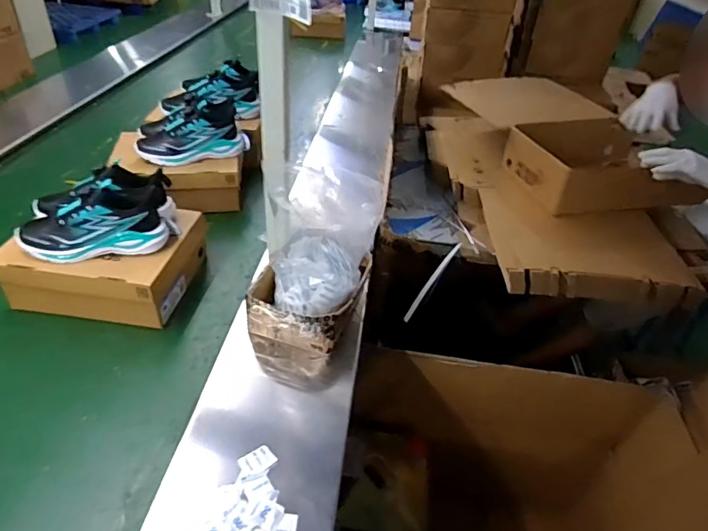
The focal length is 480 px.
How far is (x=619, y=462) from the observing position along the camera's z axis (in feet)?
3.577

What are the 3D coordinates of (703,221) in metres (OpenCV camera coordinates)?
(0.944, -0.119, 1.288)

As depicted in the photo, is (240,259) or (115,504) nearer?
(115,504)

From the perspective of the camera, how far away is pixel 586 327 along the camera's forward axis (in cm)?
147.8

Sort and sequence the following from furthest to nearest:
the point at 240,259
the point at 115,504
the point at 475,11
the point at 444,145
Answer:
the point at 475,11, the point at 444,145, the point at 240,259, the point at 115,504

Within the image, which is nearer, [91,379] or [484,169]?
[91,379]

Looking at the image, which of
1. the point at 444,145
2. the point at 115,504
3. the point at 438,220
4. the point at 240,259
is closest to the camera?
the point at 115,504

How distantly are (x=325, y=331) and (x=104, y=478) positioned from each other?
376 mm

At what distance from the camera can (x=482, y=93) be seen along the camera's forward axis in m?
1.440

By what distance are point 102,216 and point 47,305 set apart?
0.193 meters

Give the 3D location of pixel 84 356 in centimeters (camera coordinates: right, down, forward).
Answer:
(-47.9, 16.2, 84.2)

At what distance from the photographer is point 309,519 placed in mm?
607

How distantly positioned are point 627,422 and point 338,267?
2.413 feet

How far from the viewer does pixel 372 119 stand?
229.6 cm

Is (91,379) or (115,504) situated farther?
(91,379)

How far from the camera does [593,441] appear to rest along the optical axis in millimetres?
1137

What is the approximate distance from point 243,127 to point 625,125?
973 millimetres

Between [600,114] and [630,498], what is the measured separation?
98.9 cm

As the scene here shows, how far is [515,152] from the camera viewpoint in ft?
3.883

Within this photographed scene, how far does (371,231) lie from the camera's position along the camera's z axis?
1.140 metres

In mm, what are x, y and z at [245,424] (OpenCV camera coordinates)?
(-355, 519, 1550)

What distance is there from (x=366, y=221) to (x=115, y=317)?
58.3cm

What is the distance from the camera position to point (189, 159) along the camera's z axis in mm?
1128
